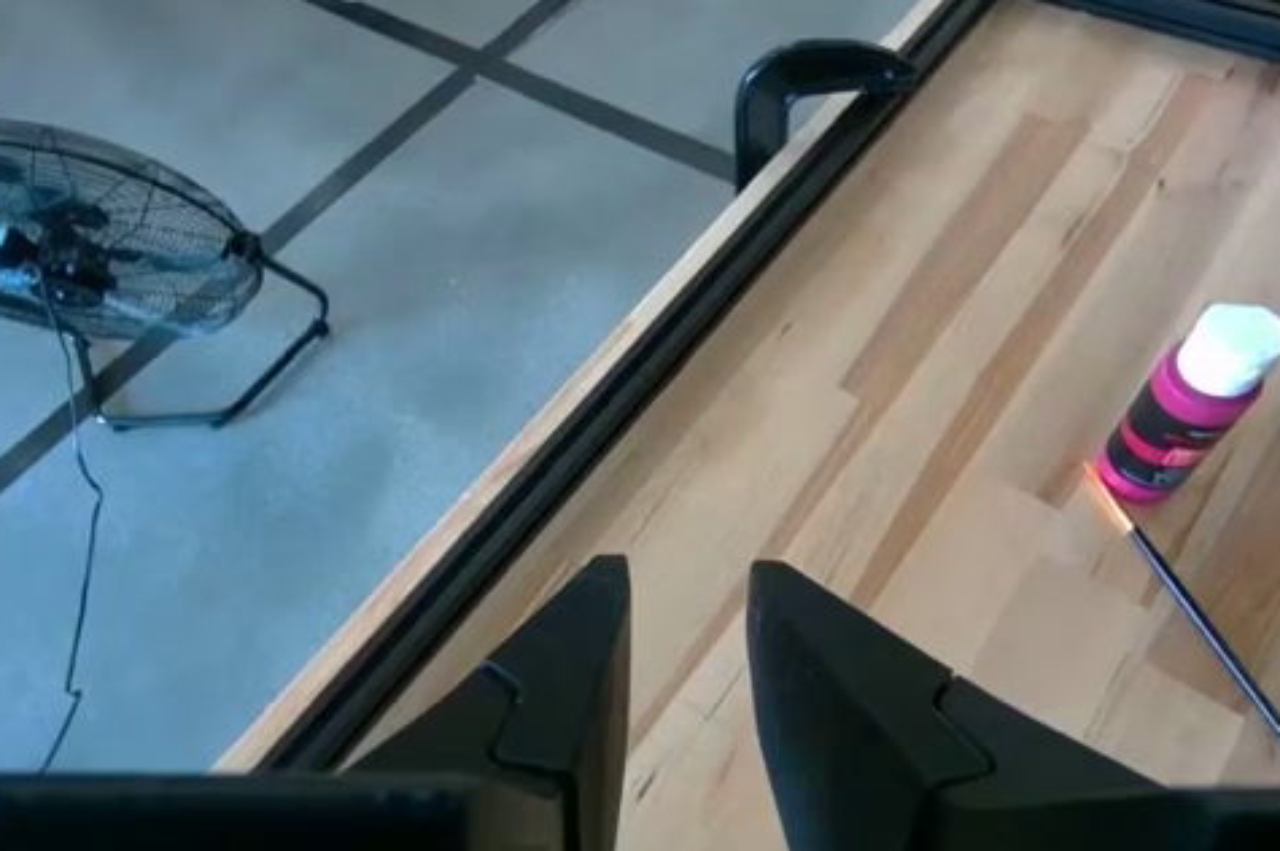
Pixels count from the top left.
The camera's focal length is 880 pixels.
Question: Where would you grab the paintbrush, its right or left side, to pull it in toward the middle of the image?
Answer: Left

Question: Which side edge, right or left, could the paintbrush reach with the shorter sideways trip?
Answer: Right

